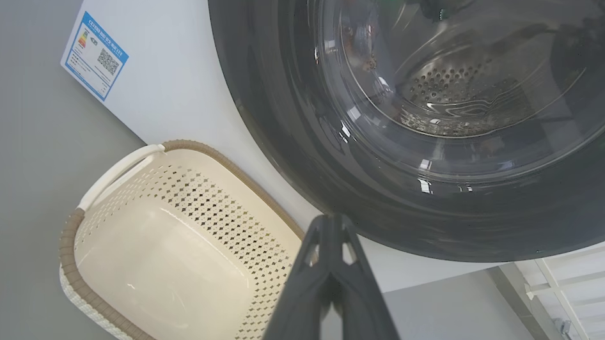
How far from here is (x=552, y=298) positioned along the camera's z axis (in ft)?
4.545

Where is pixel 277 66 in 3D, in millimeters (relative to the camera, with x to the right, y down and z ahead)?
(-24, -100, 305)

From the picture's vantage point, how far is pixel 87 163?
447mm

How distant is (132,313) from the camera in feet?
1.346

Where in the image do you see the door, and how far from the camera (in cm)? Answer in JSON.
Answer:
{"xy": [263, 105], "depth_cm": 33.1}

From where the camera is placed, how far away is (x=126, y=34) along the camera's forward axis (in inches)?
15.03

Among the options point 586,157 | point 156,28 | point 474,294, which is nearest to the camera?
point 586,157

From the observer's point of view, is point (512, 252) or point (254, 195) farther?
point (254, 195)

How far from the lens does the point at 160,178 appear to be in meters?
0.446

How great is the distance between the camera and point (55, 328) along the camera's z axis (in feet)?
1.155

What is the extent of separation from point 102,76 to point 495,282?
1610 millimetres

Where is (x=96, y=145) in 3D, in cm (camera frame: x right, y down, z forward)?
(-28.8, -3.5, 46.6)

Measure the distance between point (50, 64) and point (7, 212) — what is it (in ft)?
0.737

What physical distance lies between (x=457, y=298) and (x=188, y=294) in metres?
0.940

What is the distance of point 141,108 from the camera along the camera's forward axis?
44.8 centimetres

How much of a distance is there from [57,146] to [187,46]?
0.751ft

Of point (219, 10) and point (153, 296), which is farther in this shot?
point (153, 296)

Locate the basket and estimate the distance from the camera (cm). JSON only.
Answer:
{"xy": [174, 250], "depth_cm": 48.4}

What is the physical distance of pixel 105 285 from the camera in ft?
1.337
